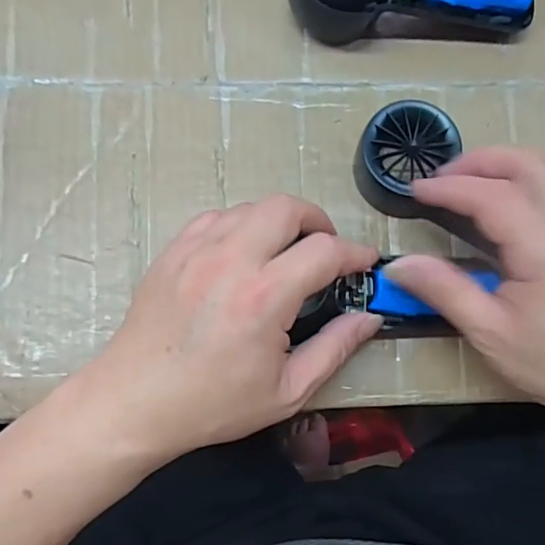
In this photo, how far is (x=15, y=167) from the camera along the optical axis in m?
0.339

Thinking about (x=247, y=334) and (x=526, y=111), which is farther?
(x=526, y=111)

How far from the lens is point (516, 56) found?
0.331 m

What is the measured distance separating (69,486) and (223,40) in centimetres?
26.7

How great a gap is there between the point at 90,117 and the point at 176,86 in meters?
0.053

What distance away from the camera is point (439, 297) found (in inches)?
9.52

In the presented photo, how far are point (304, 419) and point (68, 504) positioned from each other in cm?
66.2

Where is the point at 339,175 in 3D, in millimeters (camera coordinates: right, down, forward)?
(44, -57, 323)

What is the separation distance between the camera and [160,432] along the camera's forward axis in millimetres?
225

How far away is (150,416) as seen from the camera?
22.5 centimetres

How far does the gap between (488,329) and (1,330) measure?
0.262 meters

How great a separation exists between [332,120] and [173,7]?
12.1cm

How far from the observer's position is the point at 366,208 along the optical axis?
31.9 cm

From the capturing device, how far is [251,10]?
0.349 meters

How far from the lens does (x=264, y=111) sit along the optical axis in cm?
33.5

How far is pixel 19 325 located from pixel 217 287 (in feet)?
0.471

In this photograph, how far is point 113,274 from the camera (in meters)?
0.321

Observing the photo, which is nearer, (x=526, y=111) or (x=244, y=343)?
(x=244, y=343)

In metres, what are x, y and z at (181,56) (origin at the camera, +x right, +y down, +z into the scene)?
(-0.051, -0.130, 0.348)

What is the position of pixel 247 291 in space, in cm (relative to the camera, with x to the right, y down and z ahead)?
(-0.8, 0.9, 22.7)
